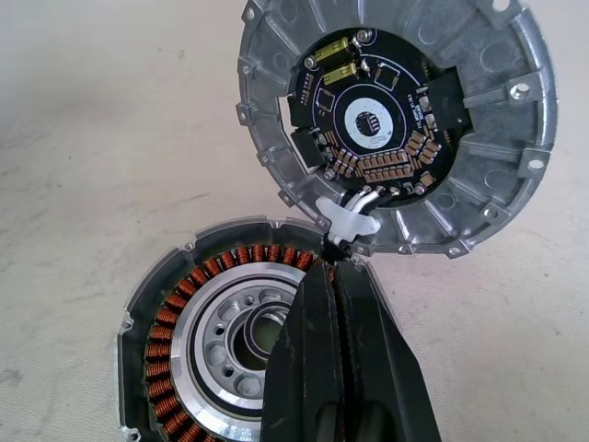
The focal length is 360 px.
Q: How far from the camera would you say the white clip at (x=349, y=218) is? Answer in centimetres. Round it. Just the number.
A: 13
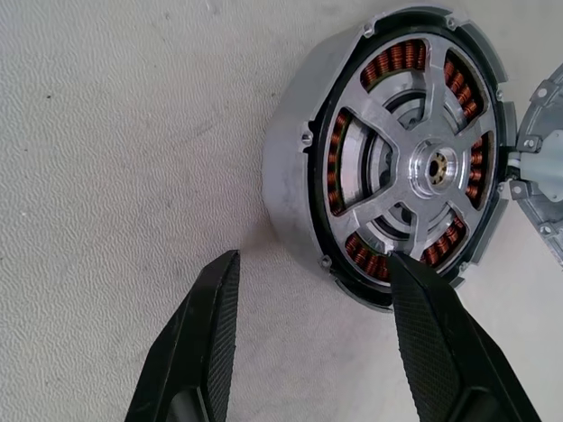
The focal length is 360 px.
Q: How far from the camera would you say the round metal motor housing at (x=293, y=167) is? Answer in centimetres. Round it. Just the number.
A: 10
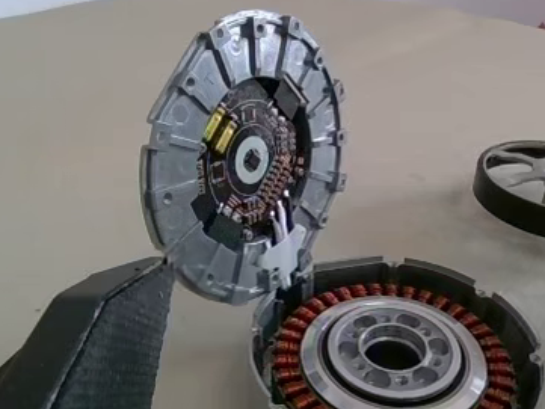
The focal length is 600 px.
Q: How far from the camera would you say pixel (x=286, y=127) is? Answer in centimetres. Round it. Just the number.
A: 20
